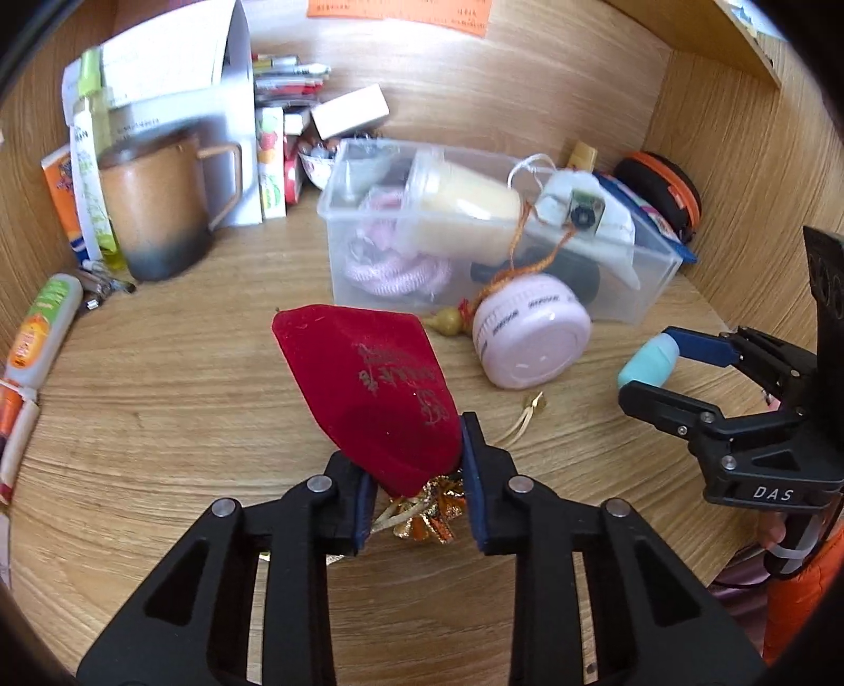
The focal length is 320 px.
How wide should I open the fingers to get around the pink round jar @ (x=530, y=337)? About 5.9 cm, judging by the image.
How far does the camera sit from the brown mug @ (x=158, y=211)? Its depth is about 15.8 cm.
